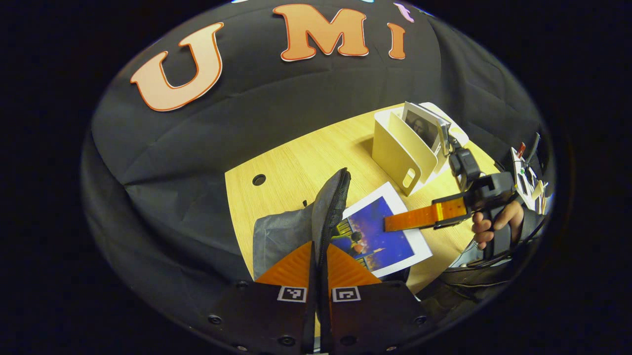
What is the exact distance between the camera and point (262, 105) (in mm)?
479

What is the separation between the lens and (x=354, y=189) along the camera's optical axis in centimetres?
50.6

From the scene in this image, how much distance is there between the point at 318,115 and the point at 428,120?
18.06 inches

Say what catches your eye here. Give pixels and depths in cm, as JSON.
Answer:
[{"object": "bookshelf", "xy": [398, 150], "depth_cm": 40.9}]

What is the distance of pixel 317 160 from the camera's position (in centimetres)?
60.7

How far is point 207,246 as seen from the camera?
64.0 centimetres

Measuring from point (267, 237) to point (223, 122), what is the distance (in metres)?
0.458

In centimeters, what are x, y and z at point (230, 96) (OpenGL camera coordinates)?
(-27.5, 31.2, -38.6)

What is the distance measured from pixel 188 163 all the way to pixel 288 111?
1.542ft

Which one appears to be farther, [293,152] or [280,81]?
[293,152]

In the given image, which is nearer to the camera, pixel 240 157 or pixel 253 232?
pixel 253 232

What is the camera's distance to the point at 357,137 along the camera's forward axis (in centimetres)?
66.5

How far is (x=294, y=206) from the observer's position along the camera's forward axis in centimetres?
49.3

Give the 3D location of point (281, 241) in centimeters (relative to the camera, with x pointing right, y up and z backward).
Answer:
(-8.8, -18.0, -37.8)

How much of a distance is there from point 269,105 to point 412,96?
0.786m

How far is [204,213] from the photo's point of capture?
0.625 metres

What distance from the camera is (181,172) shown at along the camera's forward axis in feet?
1.597

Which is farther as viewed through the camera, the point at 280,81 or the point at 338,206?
the point at 280,81
